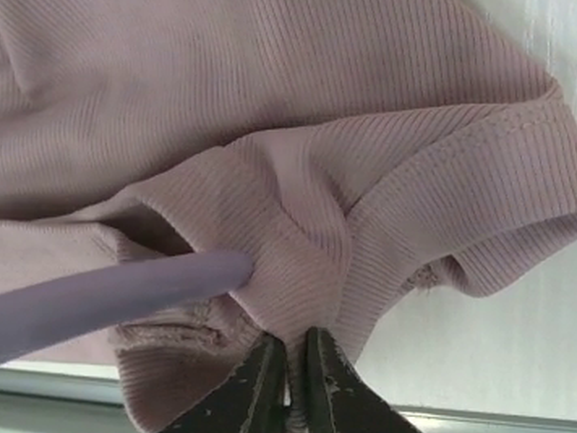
[request] What is the true 3D distance from the point at 8,195 to the point at 76,141? (Unit: centimeters) No need to be exact.
[reply] 3 centimetres
[request] What is the true 3D distance from the point at 107,31 to the point at 352,117? (Unit: centimeters) No need to be exact.
[reply] 7 centimetres
[request] What is the true 3D distance from the point at 423,85 to the point at 454,357? (Unit: centimeters) No need to be exact.
[reply] 8 centimetres
